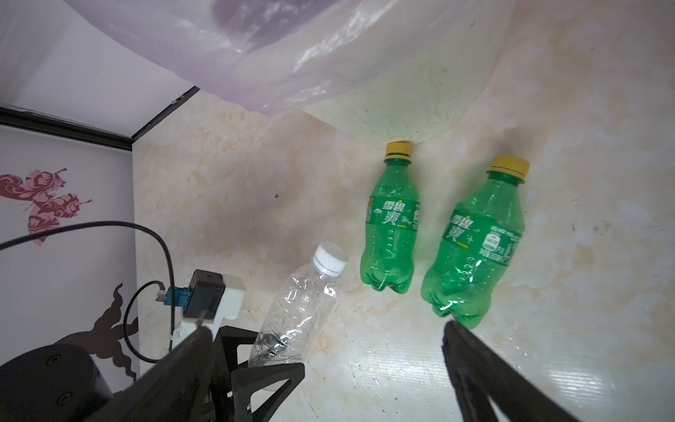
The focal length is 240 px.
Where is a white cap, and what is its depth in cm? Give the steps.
Pixel: (329, 261)
Edges: (315, 251), (344, 266)
Apparent size = √((344 - 315)² + (266 - 251)²) = 33 px
True size ≈ 3.9 cm
Distance from the camera = focal length × true size / apparent size = 240 × 3.9 / 33 = 28.4 cm
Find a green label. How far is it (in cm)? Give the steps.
Pixel: (390, 211)
Edges: (367, 208), (418, 216)
Apparent size = √((418 - 367)² + (216 - 208)²) = 52 px
True size ≈ 5.6 cm
Distance from the camera = focal length × true size / apparent size = 240 × 5.6 / 52 = 25.8 cm
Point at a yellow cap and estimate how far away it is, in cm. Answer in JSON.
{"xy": [509, 164], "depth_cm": 22.2}
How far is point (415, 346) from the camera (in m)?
0.29
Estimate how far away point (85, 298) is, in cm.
61.2
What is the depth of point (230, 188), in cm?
48.3
